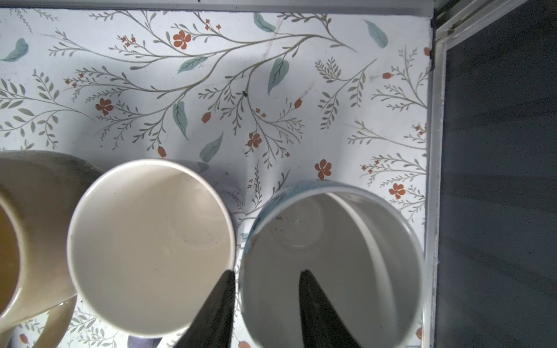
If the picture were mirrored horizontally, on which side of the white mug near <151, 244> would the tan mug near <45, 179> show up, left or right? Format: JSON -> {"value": "right"}
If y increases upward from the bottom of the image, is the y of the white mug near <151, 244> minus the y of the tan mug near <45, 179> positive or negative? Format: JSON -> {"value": "negative"}
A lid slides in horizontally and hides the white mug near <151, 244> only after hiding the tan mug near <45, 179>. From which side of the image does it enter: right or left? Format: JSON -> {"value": "left"}
